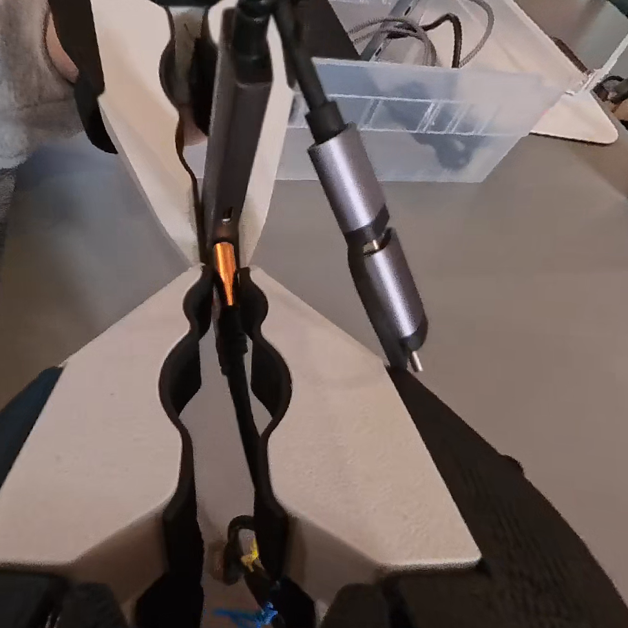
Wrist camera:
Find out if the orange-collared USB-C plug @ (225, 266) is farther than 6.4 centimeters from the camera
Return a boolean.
True
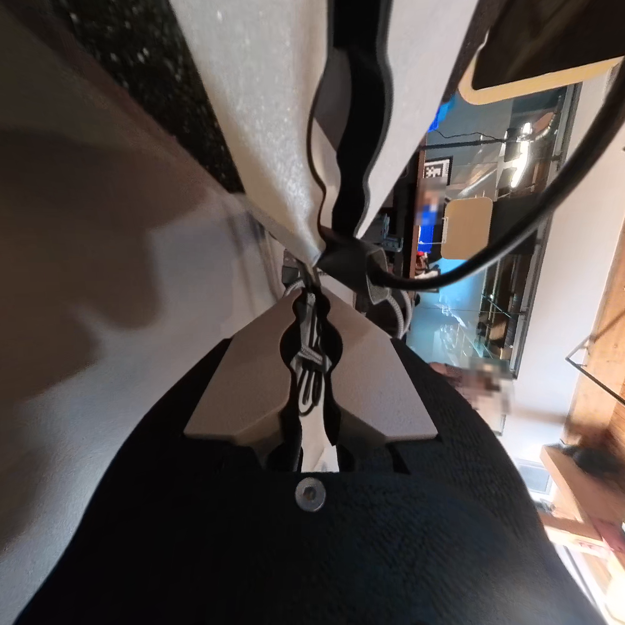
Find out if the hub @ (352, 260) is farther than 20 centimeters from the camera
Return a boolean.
False
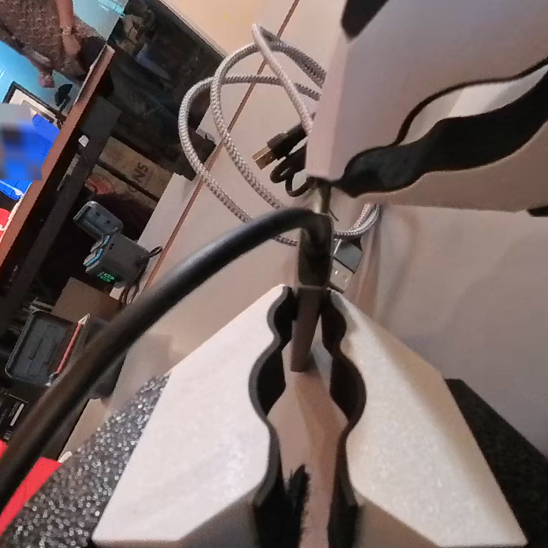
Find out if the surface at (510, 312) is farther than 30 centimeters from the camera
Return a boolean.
False
